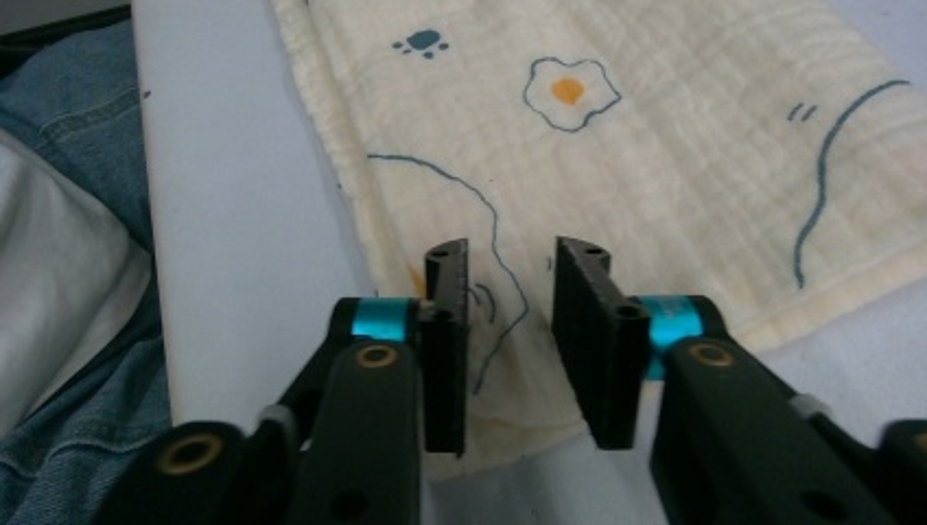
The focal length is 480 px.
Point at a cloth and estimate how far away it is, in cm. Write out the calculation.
Location: (689, 134)
Endpoints: (360, 242), (883, 60)
Span in the image = sqrt((883 - 360)^2 + (242 - 60)^2) = 554 px
True span: about 15.8 cm
Distance = focal length * true span / span in the image = 480 * 15.8 / 554 = 13.7 cm
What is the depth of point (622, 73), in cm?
14.3
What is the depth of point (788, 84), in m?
0.136
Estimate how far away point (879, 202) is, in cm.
11.6
